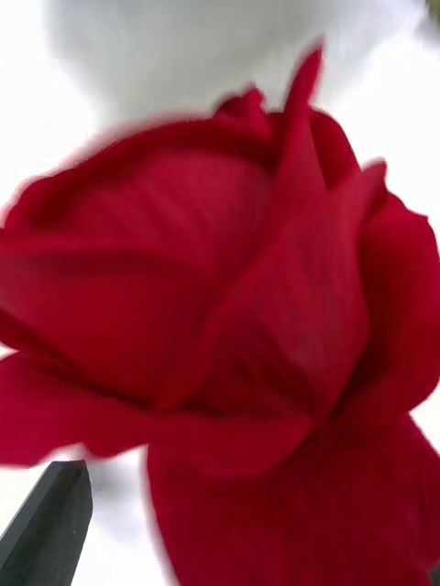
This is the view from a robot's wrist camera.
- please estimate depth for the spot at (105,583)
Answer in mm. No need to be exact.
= 111
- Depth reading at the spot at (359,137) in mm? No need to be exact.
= 101
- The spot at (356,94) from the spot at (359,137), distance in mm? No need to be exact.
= 12
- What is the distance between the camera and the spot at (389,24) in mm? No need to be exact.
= 99
